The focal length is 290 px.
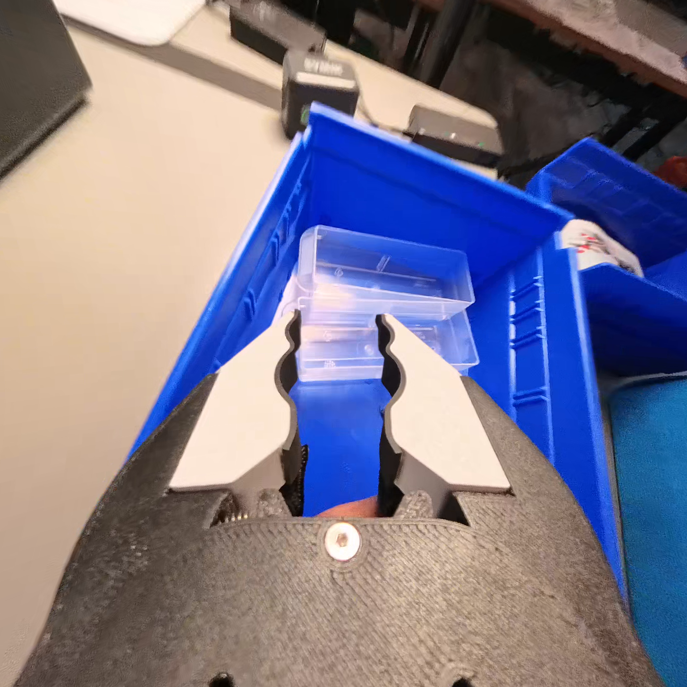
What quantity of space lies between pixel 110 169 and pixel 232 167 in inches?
4.16

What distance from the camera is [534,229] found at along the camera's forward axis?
9.28 inches

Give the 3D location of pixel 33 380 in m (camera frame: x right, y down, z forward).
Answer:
(-0.205, 0.024, 0.191)

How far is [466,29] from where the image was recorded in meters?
2.66

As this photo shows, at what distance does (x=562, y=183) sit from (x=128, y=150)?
541mm

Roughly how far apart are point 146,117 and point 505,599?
0.43m

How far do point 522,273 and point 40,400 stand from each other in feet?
1.21

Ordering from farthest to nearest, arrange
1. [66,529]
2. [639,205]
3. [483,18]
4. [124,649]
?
[483,18]
[639,205]
[66,529]
[124,649]

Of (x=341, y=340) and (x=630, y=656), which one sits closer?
(x=630, y=656)

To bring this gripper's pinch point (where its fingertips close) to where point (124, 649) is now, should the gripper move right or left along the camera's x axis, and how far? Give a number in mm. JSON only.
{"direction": "left", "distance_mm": 28}

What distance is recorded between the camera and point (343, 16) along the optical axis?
1516 millimetres

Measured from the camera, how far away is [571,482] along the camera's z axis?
6.18 inches

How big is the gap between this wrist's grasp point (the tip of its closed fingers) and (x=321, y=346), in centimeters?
5.2

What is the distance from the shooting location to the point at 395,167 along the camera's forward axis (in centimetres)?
21.9

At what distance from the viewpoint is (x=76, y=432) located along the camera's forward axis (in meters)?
0.19

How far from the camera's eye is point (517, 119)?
2.25 meters

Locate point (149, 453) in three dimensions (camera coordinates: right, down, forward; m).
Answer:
(-0.046, 0.026, 0.068)

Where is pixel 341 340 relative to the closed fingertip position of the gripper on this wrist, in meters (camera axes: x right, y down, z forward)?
(0.000, 0.012, 0.049)

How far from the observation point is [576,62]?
1.18m

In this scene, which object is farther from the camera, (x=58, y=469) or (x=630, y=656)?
(x=58, y=469)

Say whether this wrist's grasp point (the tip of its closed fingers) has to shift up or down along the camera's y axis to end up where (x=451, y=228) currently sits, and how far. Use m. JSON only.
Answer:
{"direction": "up", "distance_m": 0.086}

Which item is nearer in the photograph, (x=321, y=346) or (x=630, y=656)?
(x=630, y=656)

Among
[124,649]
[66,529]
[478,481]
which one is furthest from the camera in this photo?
[66,529]

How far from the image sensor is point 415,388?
0.295 feet

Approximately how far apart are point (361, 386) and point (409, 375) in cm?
14.8

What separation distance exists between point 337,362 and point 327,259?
117 millimetres

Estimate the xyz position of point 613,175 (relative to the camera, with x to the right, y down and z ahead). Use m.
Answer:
(0.369, -0.229, 0.393)
